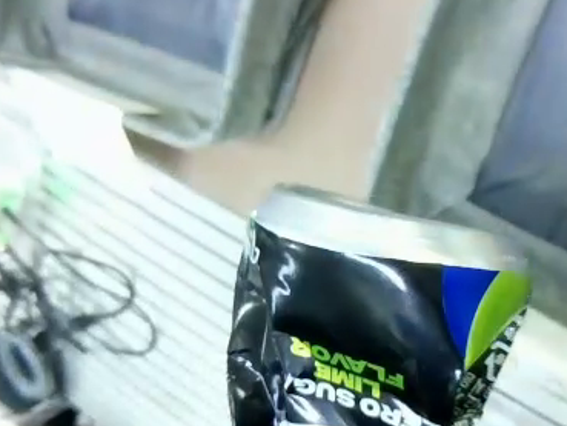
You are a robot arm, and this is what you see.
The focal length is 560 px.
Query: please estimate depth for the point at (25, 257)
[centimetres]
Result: 79.0 centimetres
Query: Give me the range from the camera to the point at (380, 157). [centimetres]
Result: 27.6 centimetres
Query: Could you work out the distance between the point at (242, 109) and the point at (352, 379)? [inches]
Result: 10.6 inches
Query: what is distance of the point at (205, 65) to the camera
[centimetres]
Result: 41.4 centimetres
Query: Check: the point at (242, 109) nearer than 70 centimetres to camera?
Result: yes
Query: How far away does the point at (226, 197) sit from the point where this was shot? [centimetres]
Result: 43.5 centimetres
